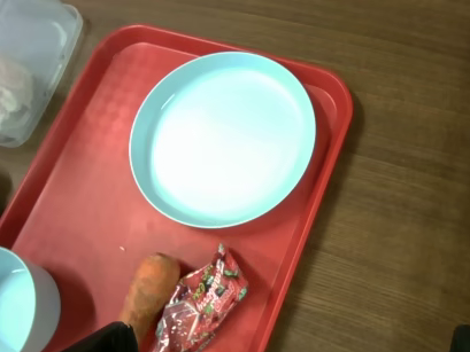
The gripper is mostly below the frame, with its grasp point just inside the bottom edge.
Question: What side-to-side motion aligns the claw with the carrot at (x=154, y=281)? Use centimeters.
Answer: Left: 11.5 centimeters.

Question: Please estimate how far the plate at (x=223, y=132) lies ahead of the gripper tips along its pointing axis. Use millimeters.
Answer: ~303 millimeters.

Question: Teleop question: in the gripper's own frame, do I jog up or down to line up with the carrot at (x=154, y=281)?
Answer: Down.

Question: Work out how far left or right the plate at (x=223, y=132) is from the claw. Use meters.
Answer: Left: 0.070 meters.

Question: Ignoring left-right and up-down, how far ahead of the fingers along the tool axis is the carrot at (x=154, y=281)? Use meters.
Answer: ~0.184 meters.

